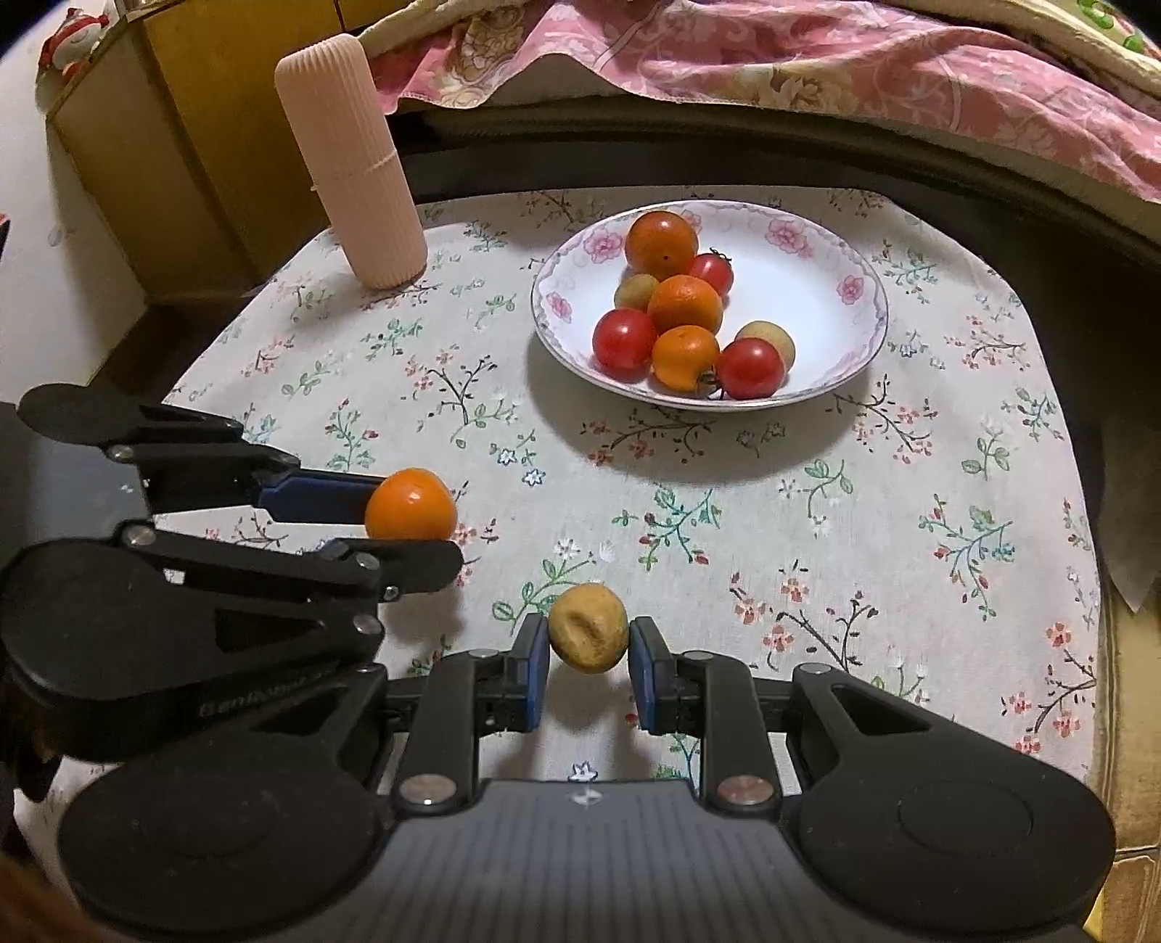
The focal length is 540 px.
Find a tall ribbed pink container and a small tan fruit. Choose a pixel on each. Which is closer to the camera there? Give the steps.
Tall ribbed pink container: pixel (324, 83), depth ≈ 21.3 cm
Small tan fruit: pixel (586, 616), depth ≈ 13.8 cm
Comparison: 13.8 < 21.3
Closer to the camera: small tan fruit
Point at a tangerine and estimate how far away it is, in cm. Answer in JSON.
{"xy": [413, 505], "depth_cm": 17.3}
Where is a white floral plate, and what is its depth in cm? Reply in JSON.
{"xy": [800, 279], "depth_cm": 27.5}
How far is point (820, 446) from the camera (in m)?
0.227
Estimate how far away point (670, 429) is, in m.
0.245
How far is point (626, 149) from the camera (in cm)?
32.7
